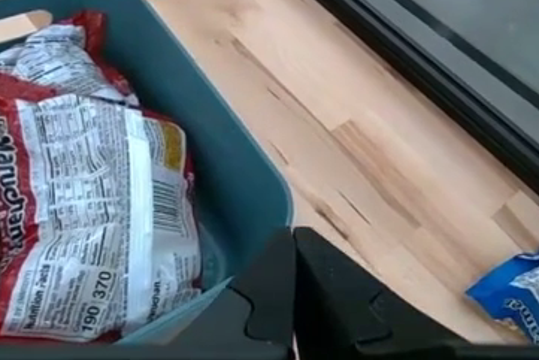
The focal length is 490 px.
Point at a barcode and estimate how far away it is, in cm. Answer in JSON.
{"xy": [166, 191], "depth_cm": 24.0}
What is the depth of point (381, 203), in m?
0.331
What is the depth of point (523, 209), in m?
0.346
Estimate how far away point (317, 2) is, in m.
0.449
